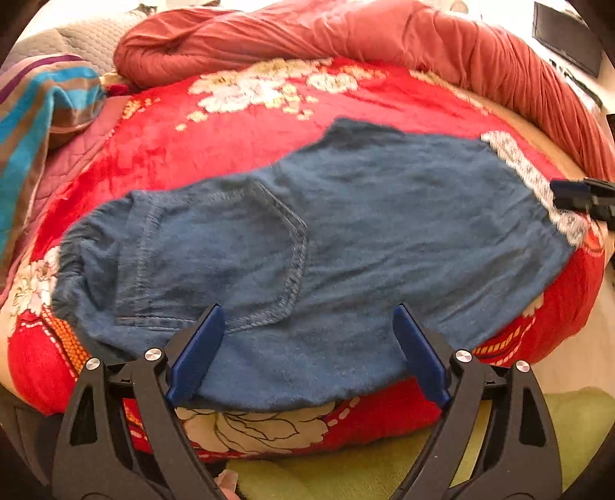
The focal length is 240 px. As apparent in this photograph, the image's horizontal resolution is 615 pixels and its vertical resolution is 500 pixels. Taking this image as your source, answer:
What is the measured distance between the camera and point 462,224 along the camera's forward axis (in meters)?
0.157

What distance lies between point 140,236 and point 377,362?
0.147m

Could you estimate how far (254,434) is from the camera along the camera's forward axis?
3.75 inches

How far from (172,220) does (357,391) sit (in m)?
0.147

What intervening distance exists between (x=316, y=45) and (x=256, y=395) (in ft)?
2.290

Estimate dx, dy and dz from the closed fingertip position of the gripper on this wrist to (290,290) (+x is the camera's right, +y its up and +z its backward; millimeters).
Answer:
(-9, 10, 2)

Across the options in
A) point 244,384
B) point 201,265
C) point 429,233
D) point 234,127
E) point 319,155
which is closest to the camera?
point 244,384

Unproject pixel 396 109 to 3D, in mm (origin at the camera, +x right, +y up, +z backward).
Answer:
(147, 225, -323)

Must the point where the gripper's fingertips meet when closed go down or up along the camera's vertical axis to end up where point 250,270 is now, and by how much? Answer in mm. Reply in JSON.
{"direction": "up", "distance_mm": 21}

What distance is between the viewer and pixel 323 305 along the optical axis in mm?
123

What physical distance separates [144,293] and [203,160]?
17.7 cm

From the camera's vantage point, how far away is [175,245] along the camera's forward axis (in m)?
0.126

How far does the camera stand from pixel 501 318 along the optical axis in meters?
0.113

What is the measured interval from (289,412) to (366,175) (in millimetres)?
179

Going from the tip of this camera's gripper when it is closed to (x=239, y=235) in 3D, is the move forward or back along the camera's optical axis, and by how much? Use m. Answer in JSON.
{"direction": "forward", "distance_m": 0.020}

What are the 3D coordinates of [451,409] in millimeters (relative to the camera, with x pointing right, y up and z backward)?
(40, -45, -45)

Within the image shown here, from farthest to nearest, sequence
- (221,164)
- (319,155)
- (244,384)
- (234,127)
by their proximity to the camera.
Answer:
1. (234,127)
2. (221,164)
3. (319,155)
4. (244,384)

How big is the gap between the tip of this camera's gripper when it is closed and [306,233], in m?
0.047

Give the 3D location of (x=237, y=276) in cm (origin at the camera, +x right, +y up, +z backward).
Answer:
(-4.0, -1.7, -13.0)

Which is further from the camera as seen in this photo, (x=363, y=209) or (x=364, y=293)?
(x=363, y=209)

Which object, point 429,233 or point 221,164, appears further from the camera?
point 221,164

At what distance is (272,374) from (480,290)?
13.7 centimetres

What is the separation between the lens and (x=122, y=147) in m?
0.257

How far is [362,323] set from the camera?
0.385 feet

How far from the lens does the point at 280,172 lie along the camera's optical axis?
0.180 meters

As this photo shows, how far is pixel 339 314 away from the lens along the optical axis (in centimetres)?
12.1

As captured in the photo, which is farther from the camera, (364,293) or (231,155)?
(231,155)
